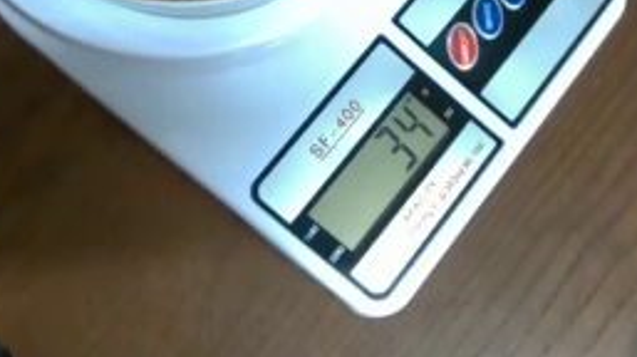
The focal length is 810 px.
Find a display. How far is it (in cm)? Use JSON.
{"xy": [407, 135], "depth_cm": 26.5}
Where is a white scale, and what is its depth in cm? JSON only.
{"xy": [345, 105], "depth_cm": 26.1}
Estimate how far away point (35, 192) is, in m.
0.258
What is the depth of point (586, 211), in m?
0.289
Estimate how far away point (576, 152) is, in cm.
29.3
